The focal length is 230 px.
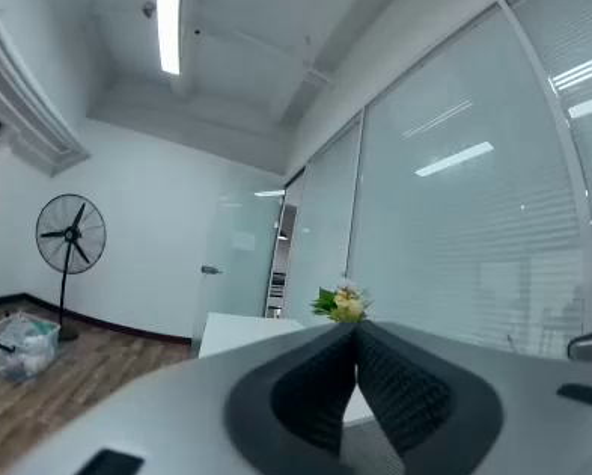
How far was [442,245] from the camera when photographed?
0.693 meters

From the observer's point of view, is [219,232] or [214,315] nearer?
[214,315]

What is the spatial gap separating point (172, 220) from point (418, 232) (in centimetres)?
278.3

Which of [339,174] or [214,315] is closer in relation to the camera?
[214,315]

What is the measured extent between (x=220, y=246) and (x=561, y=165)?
2926 millimetres

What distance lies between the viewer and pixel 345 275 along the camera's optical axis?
4.073 ft

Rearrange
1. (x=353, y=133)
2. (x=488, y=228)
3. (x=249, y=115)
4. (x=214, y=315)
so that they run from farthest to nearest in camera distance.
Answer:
(x=249, y=115) → (x=353, y=133) → (x=214, y=315) → (x=488, y=228)

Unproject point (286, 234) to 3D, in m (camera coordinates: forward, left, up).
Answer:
(3.090, 0.124, 0.039)

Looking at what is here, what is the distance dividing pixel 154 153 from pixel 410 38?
3.053 metres

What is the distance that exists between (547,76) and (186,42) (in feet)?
10.402

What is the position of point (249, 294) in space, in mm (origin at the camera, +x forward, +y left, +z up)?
(2840, 581, -701)

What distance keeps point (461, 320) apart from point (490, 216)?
34.3 cm

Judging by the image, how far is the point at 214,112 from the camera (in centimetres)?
301.6

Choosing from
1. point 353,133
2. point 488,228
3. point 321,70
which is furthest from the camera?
point 321,70

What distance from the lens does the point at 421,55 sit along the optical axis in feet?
2.912

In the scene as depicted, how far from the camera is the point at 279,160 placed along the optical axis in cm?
329.7

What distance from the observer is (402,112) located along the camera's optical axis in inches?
40.35

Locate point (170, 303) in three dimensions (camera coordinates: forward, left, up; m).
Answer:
(2.671, 1.512, -0.798)

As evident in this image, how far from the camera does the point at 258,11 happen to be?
1614 millimetres

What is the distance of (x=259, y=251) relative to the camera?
2933 millimetres

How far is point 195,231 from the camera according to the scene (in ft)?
9.282

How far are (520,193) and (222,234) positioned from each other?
110.14 inches
